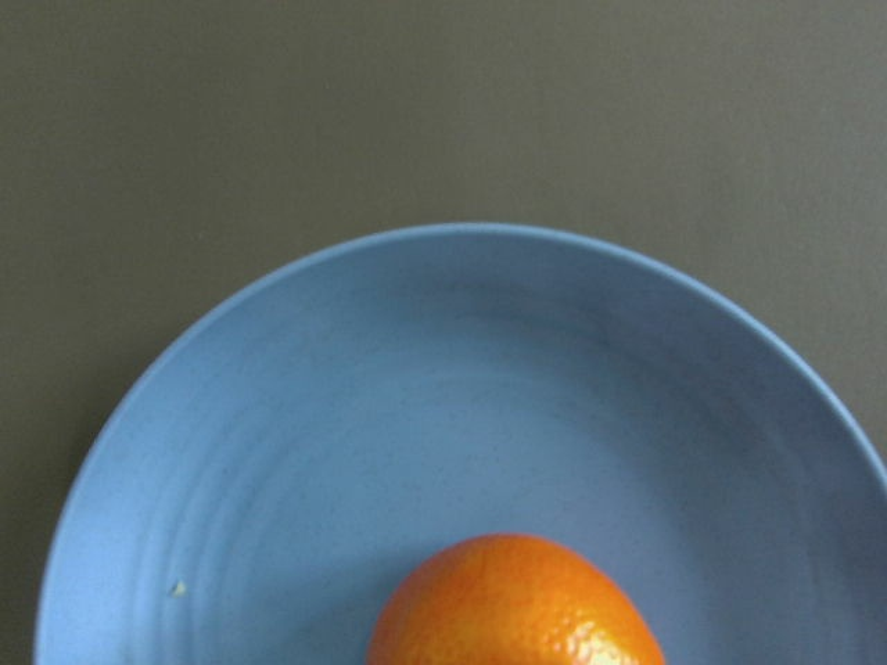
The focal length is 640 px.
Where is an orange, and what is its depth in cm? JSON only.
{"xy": [501, 599], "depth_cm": 14.0}
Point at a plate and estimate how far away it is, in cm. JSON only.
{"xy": [420, 388], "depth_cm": 18.9}
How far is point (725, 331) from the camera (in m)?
0.165
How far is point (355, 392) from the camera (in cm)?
19.0
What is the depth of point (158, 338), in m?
0.203
